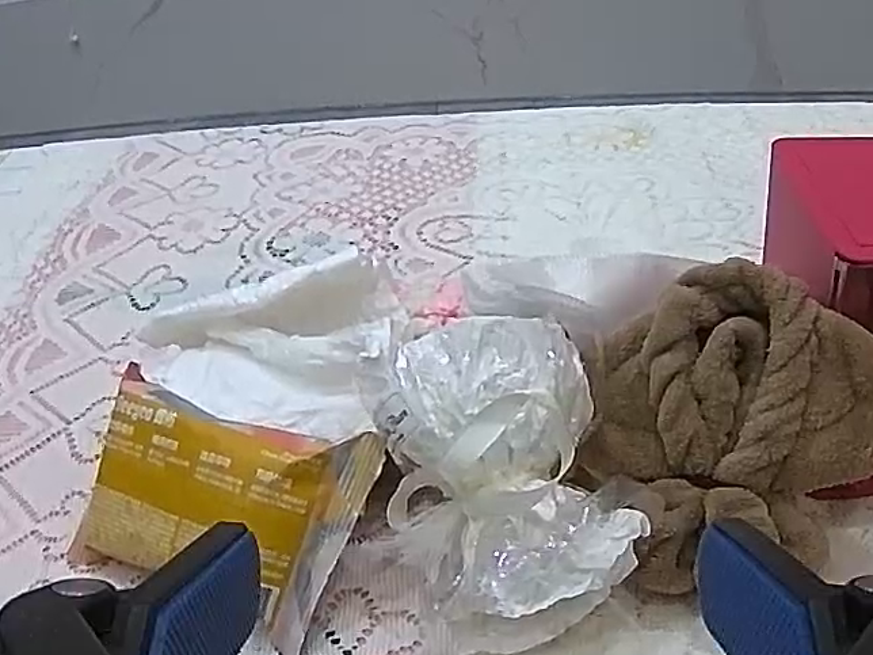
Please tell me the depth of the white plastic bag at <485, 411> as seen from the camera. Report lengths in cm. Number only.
30.7
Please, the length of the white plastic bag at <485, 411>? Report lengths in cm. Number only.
10.9
